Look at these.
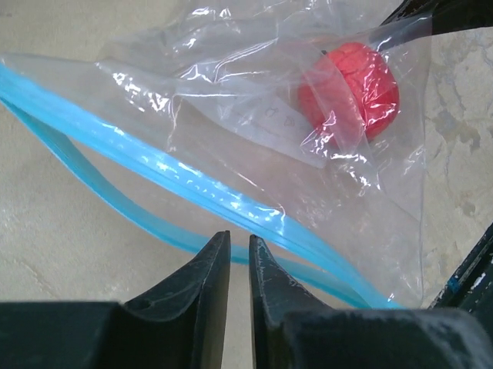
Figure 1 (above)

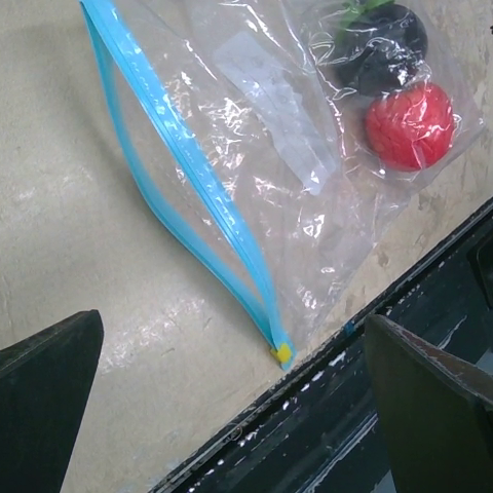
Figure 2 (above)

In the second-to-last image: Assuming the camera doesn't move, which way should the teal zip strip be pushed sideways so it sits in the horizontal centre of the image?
right
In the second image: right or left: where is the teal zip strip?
left
